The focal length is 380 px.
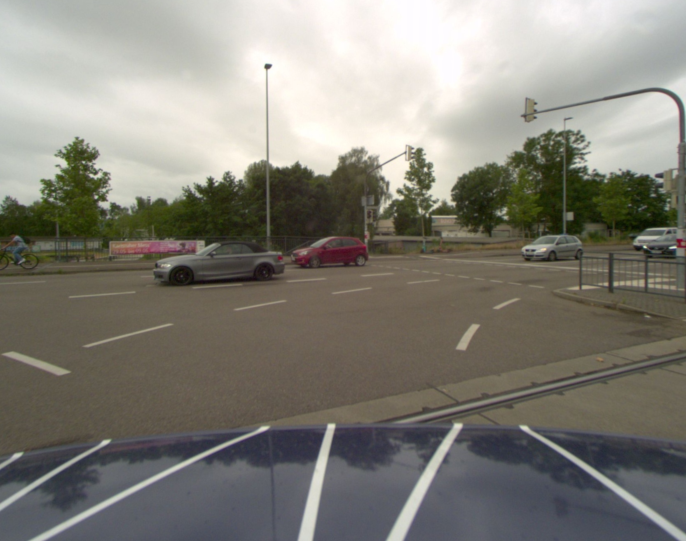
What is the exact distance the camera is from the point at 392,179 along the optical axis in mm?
58552

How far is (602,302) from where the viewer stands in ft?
28.3

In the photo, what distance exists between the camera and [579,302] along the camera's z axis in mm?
8676

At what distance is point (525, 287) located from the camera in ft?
38.8

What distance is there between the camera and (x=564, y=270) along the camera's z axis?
661 inches

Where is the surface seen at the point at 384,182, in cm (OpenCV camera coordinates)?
(657, -1402, 5875)

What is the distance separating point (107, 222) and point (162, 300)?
47.8 feet

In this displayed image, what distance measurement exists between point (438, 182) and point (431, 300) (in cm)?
2172

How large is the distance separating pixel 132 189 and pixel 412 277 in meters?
17.5

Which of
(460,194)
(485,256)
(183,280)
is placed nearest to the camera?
(183,280)

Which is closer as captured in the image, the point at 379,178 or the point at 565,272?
the point at 565,272

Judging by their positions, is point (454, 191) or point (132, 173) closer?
point (132, 173)

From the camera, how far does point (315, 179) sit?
64688 mm

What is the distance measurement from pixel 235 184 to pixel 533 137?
144ft

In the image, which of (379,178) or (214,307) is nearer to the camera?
(214,307)

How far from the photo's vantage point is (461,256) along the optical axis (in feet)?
87.0

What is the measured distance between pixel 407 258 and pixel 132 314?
19.2m

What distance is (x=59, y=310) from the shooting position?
840 centimetres

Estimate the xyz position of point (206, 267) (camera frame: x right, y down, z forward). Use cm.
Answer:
(-433, -11, 1180)

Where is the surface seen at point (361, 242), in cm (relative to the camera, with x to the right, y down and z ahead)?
(95, -147, 1930)

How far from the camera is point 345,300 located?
9.52 meters

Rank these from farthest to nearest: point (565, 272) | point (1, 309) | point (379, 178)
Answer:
point (379, 178)
point (565, 272)
point (1, 309)

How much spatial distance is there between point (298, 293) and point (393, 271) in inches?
282
